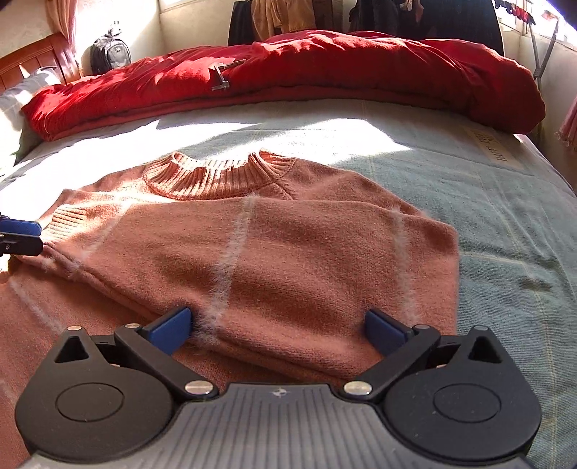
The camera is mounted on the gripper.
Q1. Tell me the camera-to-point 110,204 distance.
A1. 24.6 cm

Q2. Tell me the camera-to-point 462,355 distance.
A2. 6.2 cm

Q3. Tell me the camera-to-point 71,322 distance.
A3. 15.7 cm

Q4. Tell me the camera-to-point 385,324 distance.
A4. 10.8 cm

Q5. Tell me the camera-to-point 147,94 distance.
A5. 54.7 cm

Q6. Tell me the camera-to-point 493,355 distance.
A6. 6.1 cm

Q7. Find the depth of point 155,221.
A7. 20.7 cm

